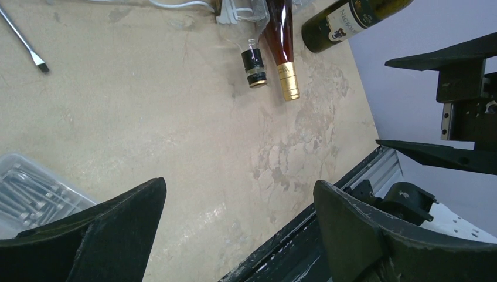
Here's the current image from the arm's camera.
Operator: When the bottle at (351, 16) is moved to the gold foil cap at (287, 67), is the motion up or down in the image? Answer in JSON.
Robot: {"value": "down"}
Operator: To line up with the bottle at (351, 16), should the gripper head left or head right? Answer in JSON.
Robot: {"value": "right"}
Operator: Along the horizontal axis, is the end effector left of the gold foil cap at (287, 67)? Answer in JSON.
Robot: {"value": true}
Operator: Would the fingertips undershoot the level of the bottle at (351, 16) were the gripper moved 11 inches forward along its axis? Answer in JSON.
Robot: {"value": true}
